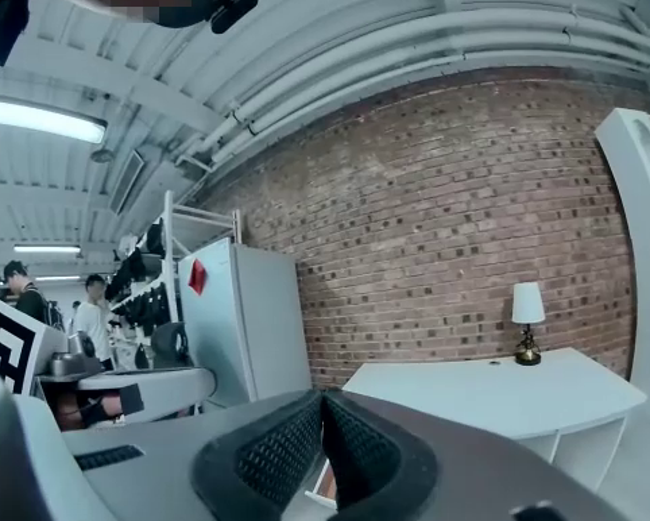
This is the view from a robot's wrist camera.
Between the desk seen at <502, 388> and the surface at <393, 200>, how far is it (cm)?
About 107 cm

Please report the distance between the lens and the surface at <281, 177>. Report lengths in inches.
About 60 in

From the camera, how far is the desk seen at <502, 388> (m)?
About 0.55 m

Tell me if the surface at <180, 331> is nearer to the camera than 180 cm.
Yes

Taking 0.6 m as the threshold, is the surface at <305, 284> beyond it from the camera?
Yes

